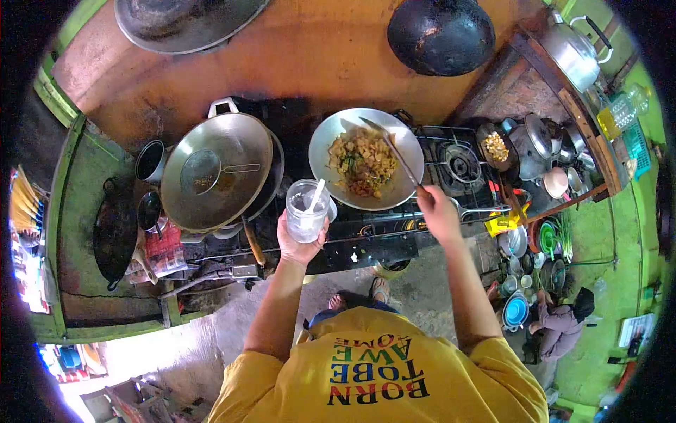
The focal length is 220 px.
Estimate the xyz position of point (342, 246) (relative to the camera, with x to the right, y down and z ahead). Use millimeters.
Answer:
(-2, 138, 744)

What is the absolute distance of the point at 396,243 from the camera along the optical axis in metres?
0.775

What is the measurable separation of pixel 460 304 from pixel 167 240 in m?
0.875

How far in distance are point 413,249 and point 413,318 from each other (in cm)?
77.7

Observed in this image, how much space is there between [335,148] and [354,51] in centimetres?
31.6

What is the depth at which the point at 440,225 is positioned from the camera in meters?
0.413

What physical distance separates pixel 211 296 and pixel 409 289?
131.0 centimetres

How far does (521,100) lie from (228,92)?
4.263 feet

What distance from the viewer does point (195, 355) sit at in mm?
1152

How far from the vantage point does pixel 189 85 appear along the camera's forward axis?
1.587 feet

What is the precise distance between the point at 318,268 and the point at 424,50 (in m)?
0.777

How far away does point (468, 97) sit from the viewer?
71.5 centimetres

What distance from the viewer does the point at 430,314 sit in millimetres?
1282

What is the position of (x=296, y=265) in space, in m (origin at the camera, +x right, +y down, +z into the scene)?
(-0.107, 0.136, 0.483)

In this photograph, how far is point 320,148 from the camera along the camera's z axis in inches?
25.25

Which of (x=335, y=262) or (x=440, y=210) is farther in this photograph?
(x=335, y=262)

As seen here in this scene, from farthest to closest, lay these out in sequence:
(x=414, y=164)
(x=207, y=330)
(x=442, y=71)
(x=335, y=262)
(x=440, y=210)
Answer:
(x=207, y=330) > (x=335, y=262) > (x=414, y=164) > (x=442, y=71) > (x=440, y=210)

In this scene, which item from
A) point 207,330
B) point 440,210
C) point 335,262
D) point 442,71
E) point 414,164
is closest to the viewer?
point 440,210

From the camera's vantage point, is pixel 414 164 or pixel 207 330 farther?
pixel 207 330

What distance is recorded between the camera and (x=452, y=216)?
41.2cm

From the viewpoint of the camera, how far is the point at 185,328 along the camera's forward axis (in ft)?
3.915

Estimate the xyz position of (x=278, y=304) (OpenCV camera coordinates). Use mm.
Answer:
(-127, 192, 385)
